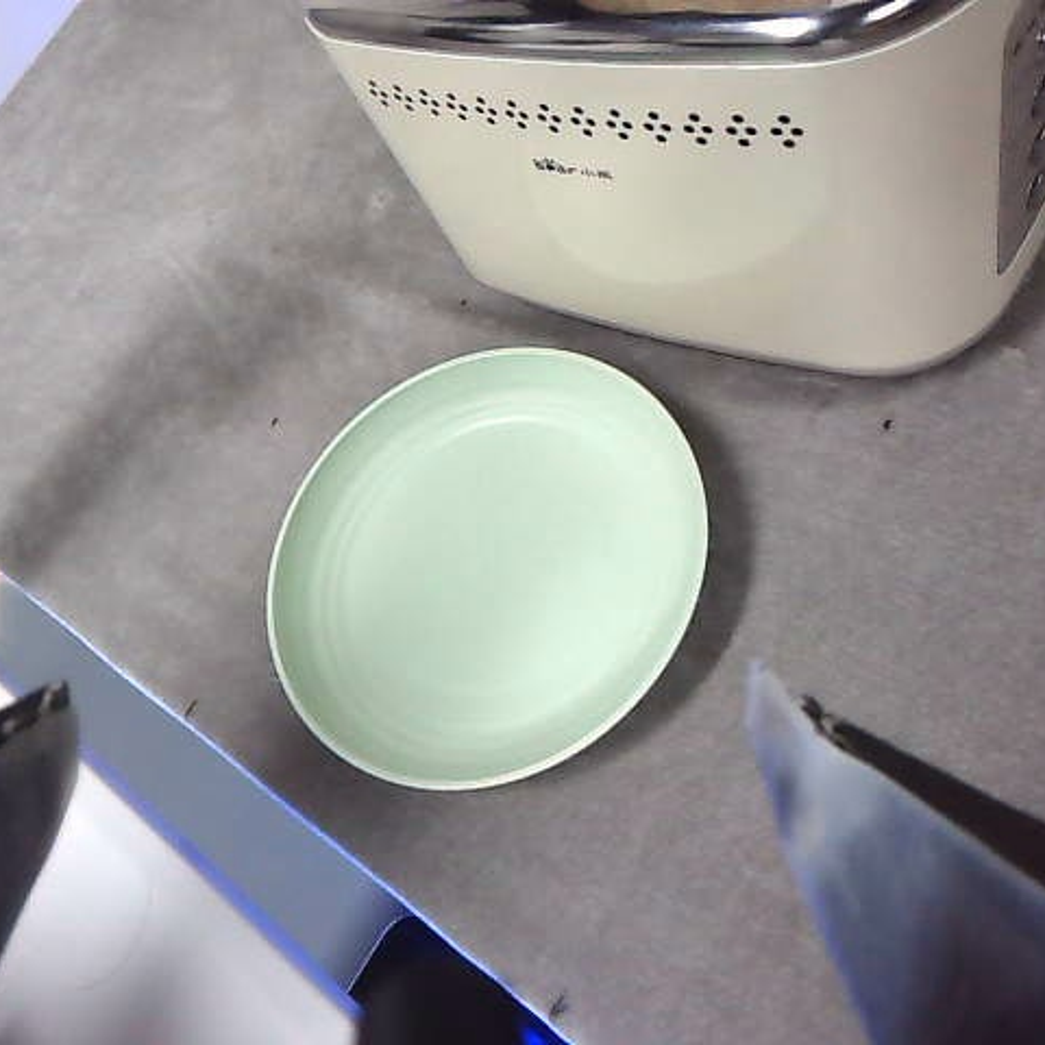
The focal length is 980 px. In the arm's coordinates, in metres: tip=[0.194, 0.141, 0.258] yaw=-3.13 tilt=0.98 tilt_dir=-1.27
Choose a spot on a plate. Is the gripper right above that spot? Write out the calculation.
Plate: at (490, 562)
Going straight down, the gripper lands at: (711, 956)
Gap right in the picture: about -0.069 m
Gap up in the picture: about 0.160 m
Picture right, in the arm's axes = (cos(yaw), sin(yaw)) = (cos(-3.13), sin(-3.13)) = (-1.000, -0.012)
Picture up, in the arm's axes = (-sin(yaw), cos(yaw)) = (0.012, -1.000)
Move = gap right * picture right + gap up * picture up = -0.069 * (-1.000, -0.012) + 0.160 * (0.012, -1.000) = (0.071, -0.159) m
Target = tip + move = (0.194, 0.141) + (0.071, -0.159) = (0.265, -0.018) m
Distance to move = sqrt(0.071^2 + (-0.159)^2) = 0.174 m
Lined up (within 0.02 m)? 0.174 >= 0.02, so no
